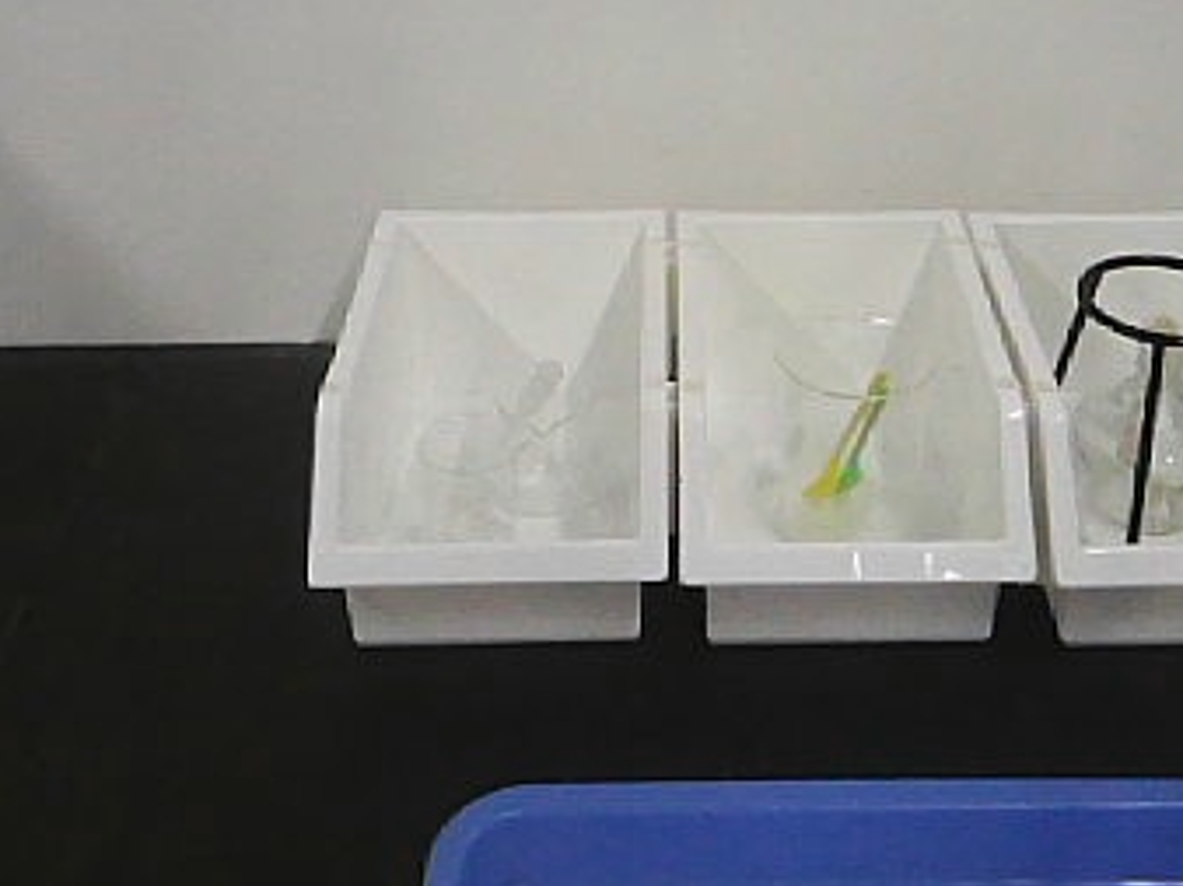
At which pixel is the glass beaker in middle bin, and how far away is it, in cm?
(838, 393), 93.8 cm
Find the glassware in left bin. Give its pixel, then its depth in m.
(474, 474), 0.878 m
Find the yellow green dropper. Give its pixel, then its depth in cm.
(841, 478), 85.6 cm
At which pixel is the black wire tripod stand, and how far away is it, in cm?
(1090, 316), 92.5 cm
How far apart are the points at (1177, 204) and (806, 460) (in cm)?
27.2
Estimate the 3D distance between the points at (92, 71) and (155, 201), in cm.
8.2
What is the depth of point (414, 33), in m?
0.943
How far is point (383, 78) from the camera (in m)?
0.949
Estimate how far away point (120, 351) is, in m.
1.014
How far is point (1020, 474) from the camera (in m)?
0.754
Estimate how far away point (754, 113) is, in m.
0.968
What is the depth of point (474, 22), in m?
0.940
